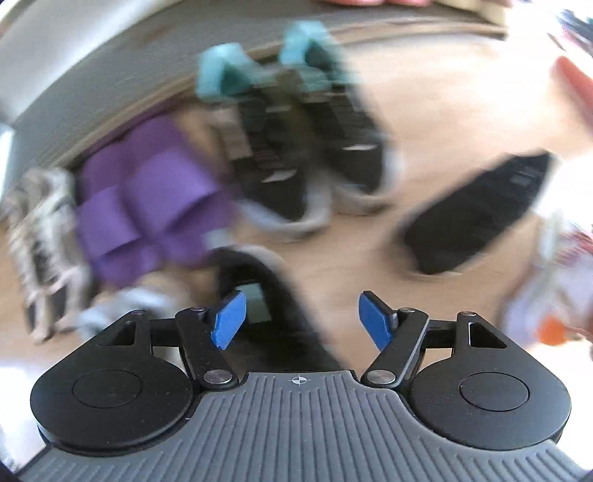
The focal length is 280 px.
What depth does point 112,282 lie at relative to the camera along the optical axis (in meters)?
0.282

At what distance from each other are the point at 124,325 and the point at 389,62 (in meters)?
0.465

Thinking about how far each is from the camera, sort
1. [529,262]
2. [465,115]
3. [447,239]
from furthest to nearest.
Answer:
1. [465,115]
2. [529,262]
3. [447,239]

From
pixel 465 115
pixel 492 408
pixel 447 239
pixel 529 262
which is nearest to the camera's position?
pixel 492 408

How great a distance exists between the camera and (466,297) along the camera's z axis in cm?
28.2

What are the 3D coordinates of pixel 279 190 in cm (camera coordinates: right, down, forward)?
(-2.3, -4.2, 26.8)

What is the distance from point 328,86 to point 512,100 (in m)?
0.374

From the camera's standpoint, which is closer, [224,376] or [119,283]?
[224,376]

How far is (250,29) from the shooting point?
1.073ft

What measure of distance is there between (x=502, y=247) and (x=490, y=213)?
95 mm

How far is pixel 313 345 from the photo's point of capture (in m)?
0.199

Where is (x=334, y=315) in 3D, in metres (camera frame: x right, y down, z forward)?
(0.034, 0.086, 0.286)

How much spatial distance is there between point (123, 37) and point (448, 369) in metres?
0.647

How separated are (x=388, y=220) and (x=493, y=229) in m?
0.121

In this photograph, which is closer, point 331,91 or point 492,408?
point 492,408

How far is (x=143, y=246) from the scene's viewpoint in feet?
0.929

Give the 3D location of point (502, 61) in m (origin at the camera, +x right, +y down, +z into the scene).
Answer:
(0.412, -0.357, 0.375)

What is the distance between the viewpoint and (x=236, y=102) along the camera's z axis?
0.265 metres

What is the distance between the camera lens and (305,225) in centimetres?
26.5

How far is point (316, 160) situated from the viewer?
0.918 ft

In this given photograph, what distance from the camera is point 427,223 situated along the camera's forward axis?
0.260 m

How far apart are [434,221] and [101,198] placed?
1.191 feet

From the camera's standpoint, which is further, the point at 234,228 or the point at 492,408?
the point at 234,228
